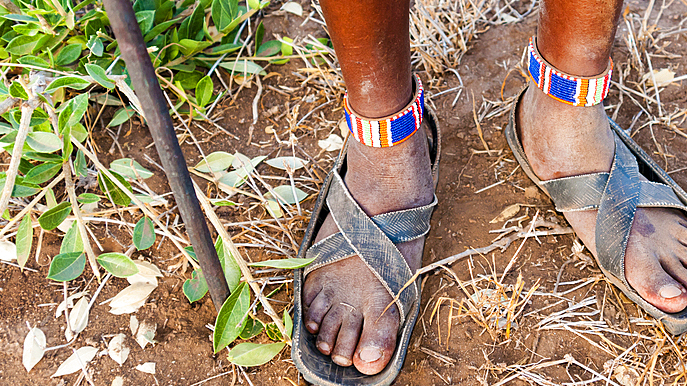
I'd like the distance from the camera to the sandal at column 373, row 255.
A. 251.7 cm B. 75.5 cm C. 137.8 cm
B
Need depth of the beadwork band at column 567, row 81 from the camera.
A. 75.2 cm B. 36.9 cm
A
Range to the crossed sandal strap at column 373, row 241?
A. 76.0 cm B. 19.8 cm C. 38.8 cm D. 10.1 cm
A
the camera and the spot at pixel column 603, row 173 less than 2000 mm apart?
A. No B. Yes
B
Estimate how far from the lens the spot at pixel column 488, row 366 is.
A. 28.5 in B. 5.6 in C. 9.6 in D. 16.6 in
A
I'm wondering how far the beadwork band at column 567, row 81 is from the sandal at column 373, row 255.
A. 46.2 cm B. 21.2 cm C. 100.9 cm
B
